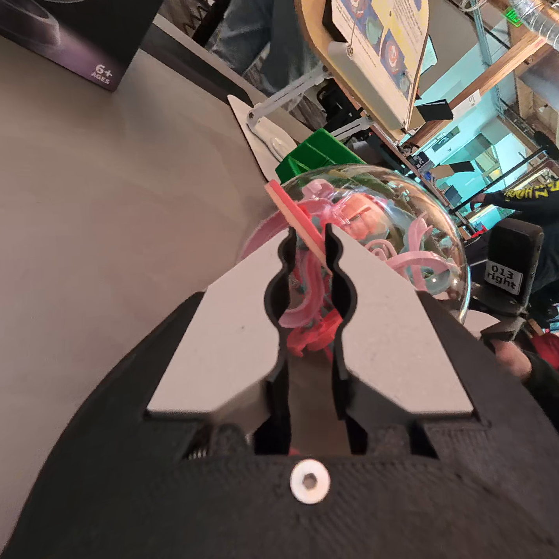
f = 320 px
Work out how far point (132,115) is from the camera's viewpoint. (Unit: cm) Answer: 30.4 cm.
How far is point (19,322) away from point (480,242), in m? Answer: 1.863 m.
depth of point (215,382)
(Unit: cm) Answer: 7.2 cm.
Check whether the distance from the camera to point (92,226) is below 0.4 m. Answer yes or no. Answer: Yes.
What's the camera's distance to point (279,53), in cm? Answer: 112.6 cm.
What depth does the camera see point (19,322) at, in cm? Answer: 15.5 cm.
